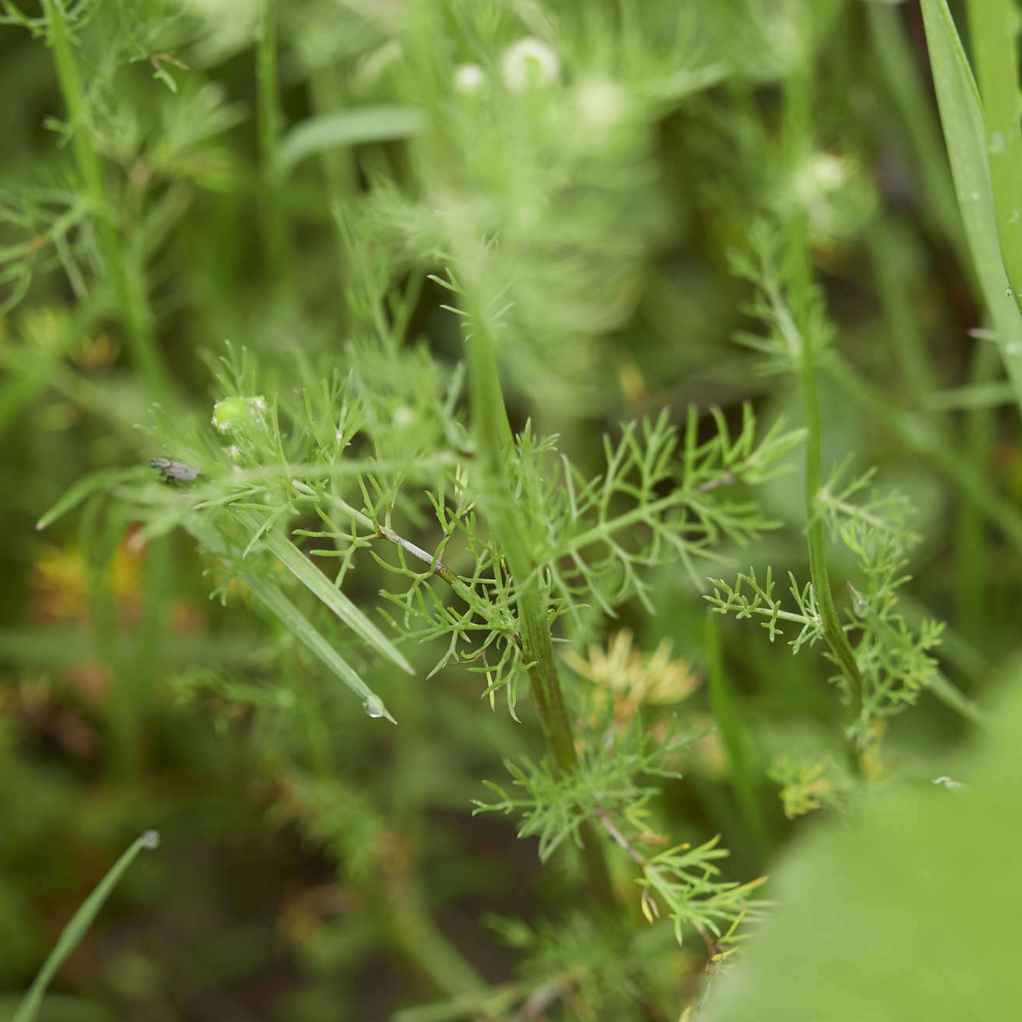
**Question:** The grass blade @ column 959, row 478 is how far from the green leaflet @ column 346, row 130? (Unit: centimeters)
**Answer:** My estimate is 13.7 centimeters.

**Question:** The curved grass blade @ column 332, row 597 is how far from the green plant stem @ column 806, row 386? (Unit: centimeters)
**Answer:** My estimate is 7.5 centimeters.

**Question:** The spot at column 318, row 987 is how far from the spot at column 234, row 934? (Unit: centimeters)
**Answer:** My estimate is 2.7 centimeters.

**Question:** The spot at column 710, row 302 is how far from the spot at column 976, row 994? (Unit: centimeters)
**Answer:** My estimate is 29.7 centimeters.

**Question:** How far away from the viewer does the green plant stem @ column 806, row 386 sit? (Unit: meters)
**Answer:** Somewhere near 0.241 meters.

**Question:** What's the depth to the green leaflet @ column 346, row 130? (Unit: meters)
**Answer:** It's 0.321 meters away.

